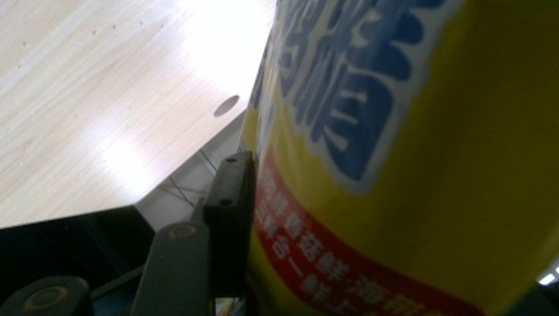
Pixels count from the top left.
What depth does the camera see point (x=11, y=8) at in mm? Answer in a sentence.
The distance between the camera and point (x=11, y=8) comes out to 166 mm.
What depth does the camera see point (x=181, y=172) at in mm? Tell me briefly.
Measured from the camera, point (x=181, y=172) is 1709 mm away.
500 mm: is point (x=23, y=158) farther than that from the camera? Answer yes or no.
No.
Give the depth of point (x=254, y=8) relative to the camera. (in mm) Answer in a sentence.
From the viewpoint of this photo, point (x=254, y=8) is 330 mm away.
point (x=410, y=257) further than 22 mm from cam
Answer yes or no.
Yes.
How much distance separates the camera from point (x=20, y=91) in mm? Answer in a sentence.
As far as I can tell, point (x=20, y=91) is 214 mm from the camera.
